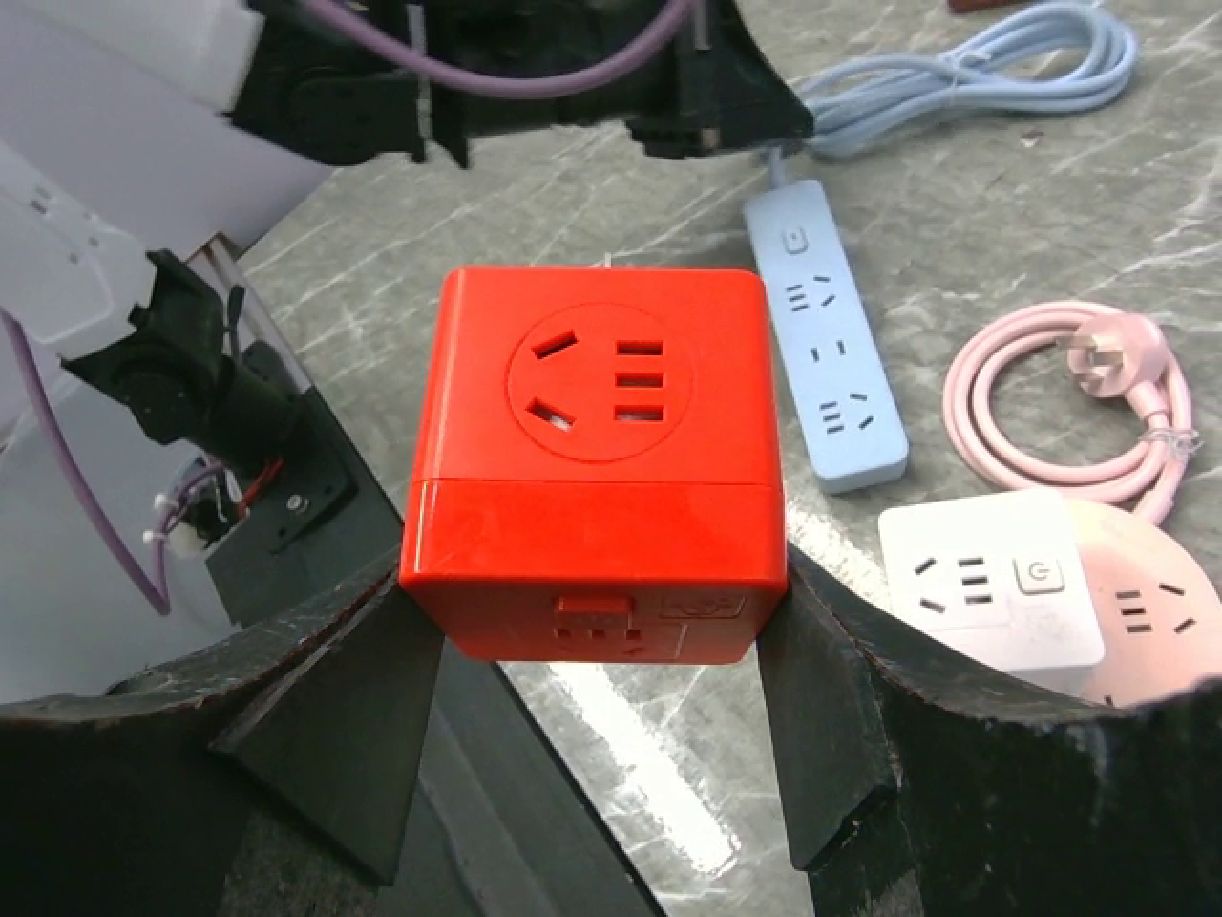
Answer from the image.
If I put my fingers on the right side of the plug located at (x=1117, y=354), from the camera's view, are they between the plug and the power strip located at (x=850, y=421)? No.
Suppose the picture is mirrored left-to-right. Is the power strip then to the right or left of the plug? Right.
